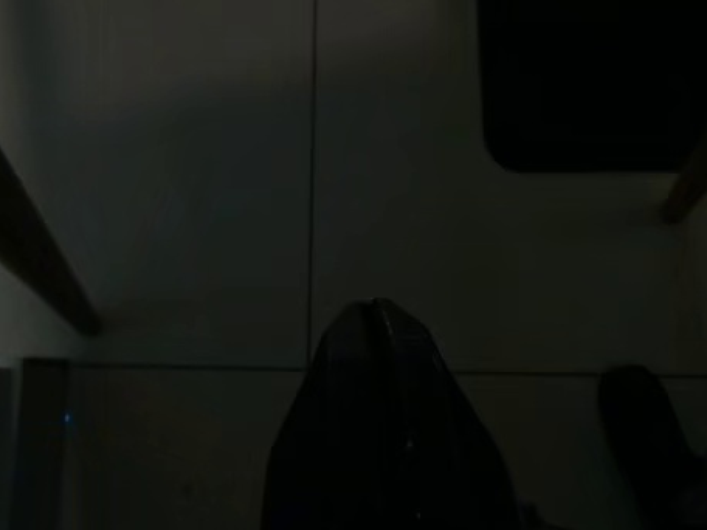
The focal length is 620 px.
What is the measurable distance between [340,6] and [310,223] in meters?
0.269

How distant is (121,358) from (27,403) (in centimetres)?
10.3

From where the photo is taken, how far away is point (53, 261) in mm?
485

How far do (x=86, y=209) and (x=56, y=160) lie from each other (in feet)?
0.231

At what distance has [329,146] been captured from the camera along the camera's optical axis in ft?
2.305

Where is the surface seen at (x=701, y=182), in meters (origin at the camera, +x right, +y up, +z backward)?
(0.344, 0.083, -0.627)

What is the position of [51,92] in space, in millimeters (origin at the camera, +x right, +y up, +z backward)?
(-353, 203, -701)

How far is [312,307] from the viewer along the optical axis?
26.63 inches

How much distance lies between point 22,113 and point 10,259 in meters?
0.337

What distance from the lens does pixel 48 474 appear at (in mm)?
613

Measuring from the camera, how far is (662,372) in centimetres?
68.5

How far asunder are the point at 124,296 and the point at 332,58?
1.182 ft

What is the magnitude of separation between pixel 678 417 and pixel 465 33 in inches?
19.24

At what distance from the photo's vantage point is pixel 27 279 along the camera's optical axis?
1.576 feet

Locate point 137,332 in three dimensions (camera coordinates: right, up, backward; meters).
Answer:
(-0.233, -0.072, -0.659)

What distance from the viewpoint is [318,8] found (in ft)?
2.405

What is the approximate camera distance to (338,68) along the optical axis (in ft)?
2.355

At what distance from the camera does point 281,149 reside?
2.295ft
